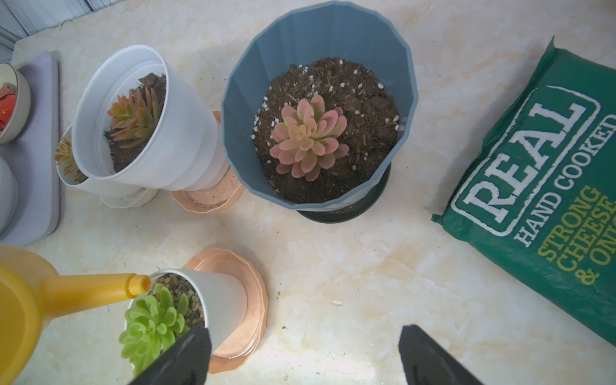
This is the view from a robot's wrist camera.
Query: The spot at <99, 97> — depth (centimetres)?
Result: roughly 22.9 centimetres
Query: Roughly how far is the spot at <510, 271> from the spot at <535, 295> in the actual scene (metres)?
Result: roughly 0.036 metres
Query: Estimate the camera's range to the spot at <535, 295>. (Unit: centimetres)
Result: roughly 19.4 centimetres
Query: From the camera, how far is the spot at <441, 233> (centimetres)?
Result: roughly 22.1 centimetres
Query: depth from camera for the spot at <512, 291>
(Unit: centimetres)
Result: roughly 19.9 centimetres
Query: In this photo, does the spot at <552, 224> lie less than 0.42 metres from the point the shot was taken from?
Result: yes
